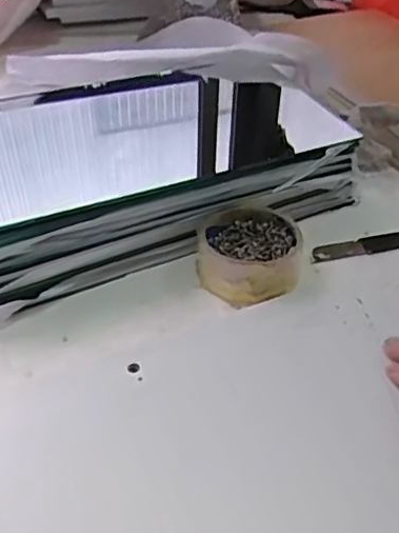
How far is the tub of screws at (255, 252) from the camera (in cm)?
51.1
